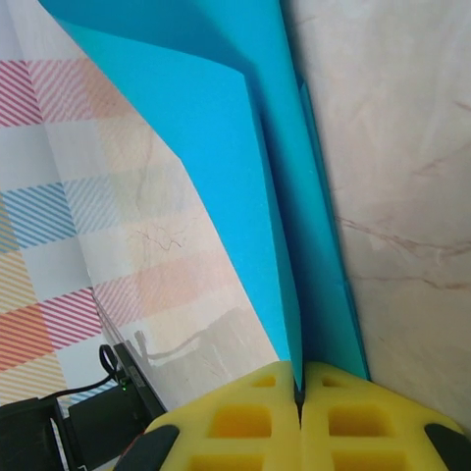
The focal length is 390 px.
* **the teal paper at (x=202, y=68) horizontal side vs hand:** Left.
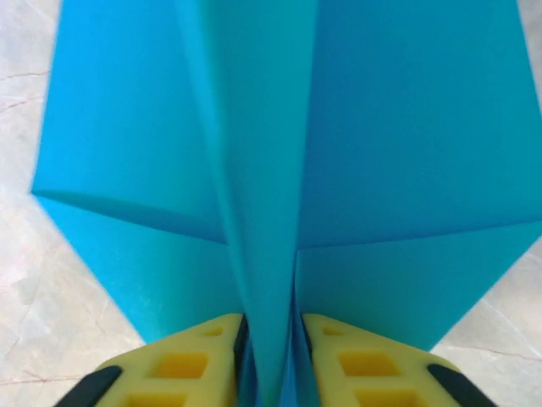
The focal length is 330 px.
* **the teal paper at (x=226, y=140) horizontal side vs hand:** Left.
